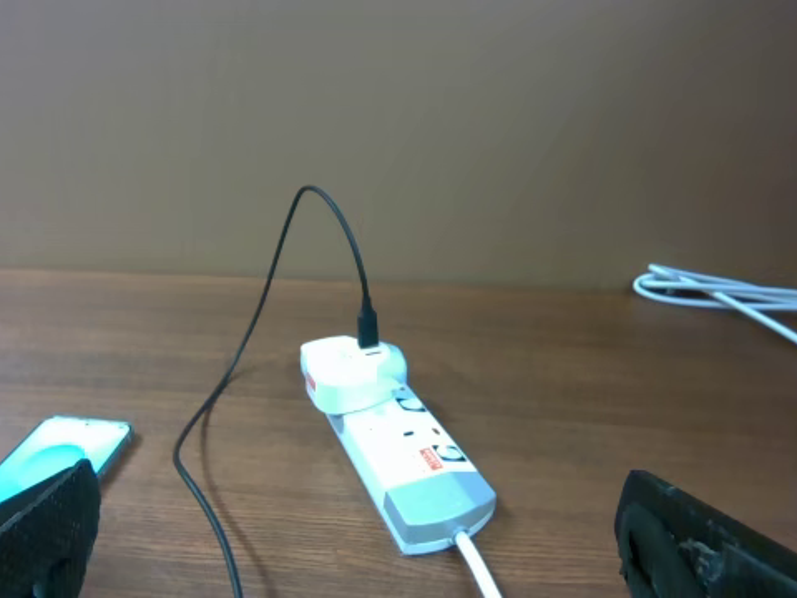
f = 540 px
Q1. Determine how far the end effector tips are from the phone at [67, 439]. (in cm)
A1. 34.4

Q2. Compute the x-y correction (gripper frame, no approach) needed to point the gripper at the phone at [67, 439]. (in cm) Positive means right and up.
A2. [-20.1, -17.0]

